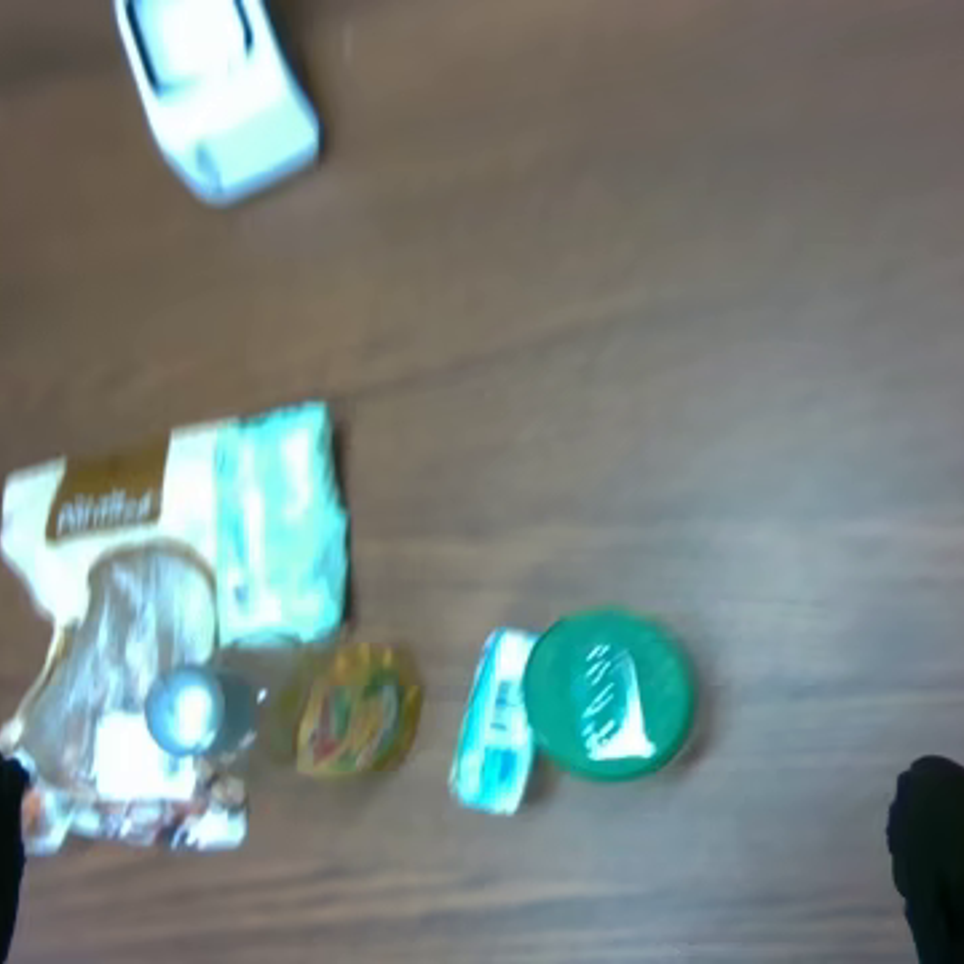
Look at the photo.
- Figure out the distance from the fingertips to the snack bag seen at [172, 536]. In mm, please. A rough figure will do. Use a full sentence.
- Right now, the snack bag seen at [172, 536] is 424mm from the gripper tips.
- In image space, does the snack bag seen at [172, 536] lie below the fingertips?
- No.
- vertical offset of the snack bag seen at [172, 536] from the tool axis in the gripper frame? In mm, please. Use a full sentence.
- For the arm to point straight at the snack bag seen at [172, 536], its up/down shift in the end effector's frame is 159mm down.
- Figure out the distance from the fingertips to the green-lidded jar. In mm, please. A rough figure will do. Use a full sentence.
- Right now, the green-lidded jar is 244mm from the gripper tips.
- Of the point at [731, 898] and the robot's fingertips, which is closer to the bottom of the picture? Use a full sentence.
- The point at [731, 898] is nearer the bottom of the picture than the robot's fingertips.
